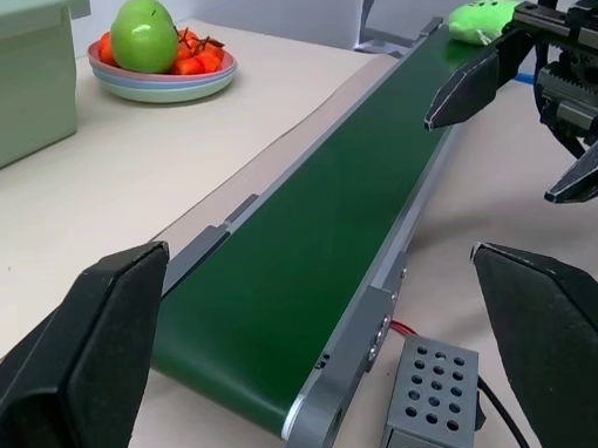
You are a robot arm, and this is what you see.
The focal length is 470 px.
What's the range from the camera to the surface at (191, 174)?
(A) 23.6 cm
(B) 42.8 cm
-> B
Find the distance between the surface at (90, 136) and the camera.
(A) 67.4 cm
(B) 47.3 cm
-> B
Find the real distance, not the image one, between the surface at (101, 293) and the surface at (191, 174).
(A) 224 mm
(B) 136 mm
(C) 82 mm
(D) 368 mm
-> D
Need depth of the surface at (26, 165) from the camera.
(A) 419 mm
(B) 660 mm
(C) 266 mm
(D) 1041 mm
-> A
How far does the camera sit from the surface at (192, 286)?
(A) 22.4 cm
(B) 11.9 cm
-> A
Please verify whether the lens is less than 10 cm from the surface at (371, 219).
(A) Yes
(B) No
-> B
